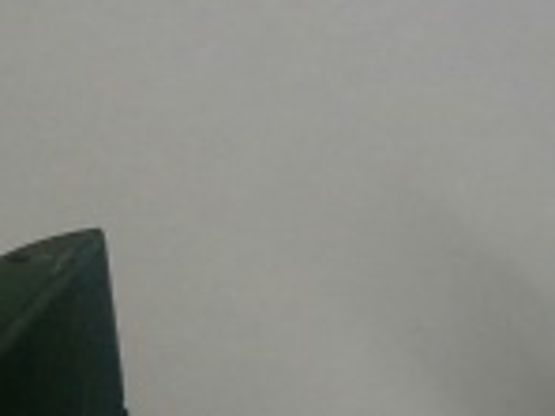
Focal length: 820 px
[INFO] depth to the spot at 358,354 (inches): 7
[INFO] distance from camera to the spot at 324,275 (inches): 7
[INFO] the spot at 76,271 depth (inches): 4
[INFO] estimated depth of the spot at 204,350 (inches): 7
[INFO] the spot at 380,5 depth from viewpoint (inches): 9
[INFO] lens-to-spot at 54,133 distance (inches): 9
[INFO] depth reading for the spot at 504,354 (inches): 6
